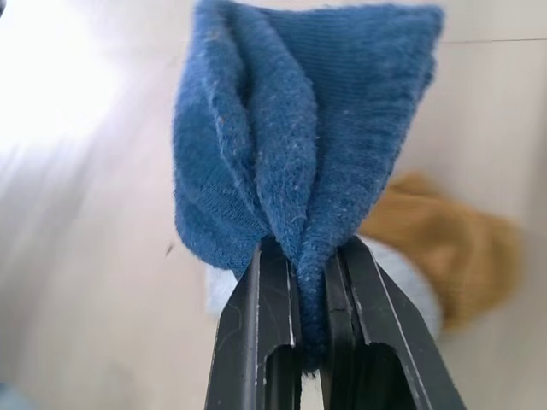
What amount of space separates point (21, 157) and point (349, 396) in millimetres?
550

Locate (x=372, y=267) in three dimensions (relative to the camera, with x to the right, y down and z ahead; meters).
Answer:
(0.021, 0.013, 0.069)

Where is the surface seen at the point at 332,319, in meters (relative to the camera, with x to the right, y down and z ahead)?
(0.011, 0.021, 0.061)

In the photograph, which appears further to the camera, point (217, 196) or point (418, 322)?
point (217, 196)

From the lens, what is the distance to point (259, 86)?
0.09 metres

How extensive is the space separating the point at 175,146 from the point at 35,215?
0.39 meters

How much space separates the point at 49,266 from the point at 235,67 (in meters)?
0.37

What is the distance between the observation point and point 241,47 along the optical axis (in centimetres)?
10.3

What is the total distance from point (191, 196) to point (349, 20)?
0.238ft

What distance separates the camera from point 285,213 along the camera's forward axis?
0.242 ft

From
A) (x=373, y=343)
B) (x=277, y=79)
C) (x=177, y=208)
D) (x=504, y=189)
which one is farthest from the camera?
(x=504, y=189)

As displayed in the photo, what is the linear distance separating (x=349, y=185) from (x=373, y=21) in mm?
52

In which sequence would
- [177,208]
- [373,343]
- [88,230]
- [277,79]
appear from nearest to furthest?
[373,343]
[277,79]
[177,208]
[88,230]

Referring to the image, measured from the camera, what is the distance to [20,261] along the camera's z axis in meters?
0.39

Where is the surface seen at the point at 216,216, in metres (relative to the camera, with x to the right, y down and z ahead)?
(-0.016, 0.004, 0.105)

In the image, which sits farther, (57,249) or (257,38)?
(57,249)

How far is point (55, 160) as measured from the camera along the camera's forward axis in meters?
0.43

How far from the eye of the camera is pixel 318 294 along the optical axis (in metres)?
0.07

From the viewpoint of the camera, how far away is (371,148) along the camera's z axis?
82mm

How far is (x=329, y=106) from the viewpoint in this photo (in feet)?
0.31

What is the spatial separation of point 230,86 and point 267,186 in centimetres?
3.2

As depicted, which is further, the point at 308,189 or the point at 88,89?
the point at 88,89

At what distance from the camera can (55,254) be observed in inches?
14.41
